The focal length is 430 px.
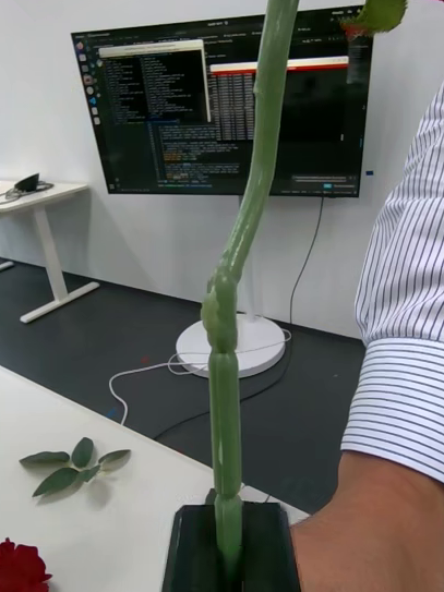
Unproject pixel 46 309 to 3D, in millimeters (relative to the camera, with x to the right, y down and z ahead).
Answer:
(-1126, 84, 2744)

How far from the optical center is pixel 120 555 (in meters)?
0.447

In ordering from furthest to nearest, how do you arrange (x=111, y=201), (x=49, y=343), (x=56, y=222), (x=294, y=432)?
(x=56, y=222)
(x=111, y=201)
(x=49, y=343)
(x=294, y=432)

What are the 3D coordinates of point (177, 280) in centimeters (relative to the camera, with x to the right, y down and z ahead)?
(-27.4, -9.3, 263.9)

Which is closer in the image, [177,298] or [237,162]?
[237,162]

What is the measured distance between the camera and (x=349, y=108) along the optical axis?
154.2cm

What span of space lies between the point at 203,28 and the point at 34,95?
150.4 cm

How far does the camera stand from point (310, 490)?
1394mm

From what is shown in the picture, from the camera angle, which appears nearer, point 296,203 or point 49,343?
point 296,203

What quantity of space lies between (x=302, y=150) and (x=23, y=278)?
2511 millimetres

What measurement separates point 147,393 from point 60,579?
151.4cm

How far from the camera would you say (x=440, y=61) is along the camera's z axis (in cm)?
147.9

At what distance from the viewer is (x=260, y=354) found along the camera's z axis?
2018 millimetres

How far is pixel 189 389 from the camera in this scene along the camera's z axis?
6.280ft

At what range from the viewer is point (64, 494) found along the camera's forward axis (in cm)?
52.7

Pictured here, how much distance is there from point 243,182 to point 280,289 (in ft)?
2.148

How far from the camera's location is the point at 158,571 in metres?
0.428

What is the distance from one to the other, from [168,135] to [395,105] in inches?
34.81

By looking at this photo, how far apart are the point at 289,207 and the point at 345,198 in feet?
0.844

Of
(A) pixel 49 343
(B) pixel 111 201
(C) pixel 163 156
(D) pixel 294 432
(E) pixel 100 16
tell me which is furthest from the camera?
(B) pixel 111 201

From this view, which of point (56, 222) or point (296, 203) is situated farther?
point (56, 222)

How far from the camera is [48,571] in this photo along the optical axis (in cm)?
43.8

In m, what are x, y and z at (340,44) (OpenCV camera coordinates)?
(0.401, -0.851, 1.448)
